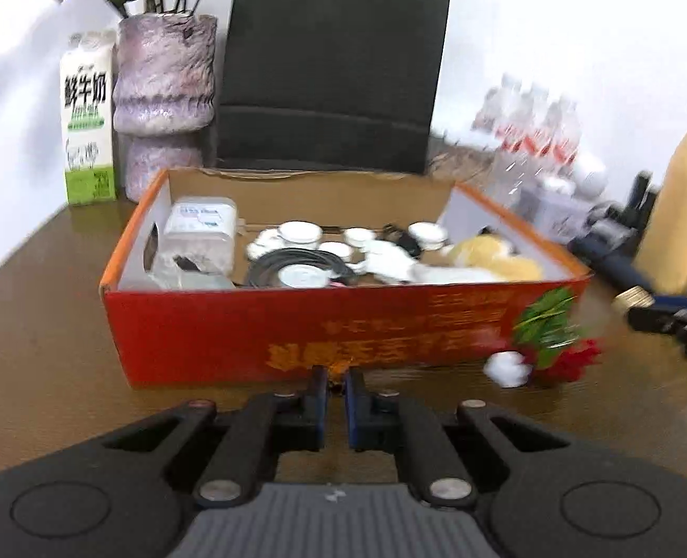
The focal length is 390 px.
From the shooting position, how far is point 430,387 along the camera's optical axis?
0.240 m

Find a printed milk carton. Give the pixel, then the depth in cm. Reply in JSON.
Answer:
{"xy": [87, 122], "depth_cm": 38.3}

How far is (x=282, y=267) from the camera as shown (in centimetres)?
32.7

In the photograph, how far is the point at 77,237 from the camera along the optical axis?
349 millimetres

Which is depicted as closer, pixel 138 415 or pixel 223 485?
pixel 223 485

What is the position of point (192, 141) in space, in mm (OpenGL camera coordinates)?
(-180, 165, -428)

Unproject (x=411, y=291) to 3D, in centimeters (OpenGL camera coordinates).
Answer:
(3.6, -0.7, -20.9)

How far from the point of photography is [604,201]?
2.101 feet

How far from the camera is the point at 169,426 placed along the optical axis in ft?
0.264

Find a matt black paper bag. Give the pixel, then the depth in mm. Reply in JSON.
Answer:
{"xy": [335, 59], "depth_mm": 391}

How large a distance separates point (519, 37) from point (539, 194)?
25.5cm

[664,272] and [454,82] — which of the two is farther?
[454,82]

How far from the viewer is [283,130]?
1.393 feet

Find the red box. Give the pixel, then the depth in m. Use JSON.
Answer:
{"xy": [246, 327], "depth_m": 0.195}

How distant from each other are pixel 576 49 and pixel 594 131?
156mm

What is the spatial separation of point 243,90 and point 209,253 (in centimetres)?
21.2

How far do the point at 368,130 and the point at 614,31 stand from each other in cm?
53.5

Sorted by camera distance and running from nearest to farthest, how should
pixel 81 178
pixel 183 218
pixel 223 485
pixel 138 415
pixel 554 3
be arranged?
pixel 223 485, pixel 138 415, pixel 183 218, pixel 81 178, pixel 554 3

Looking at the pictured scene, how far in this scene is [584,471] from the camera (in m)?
0.057

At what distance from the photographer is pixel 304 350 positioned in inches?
8.46
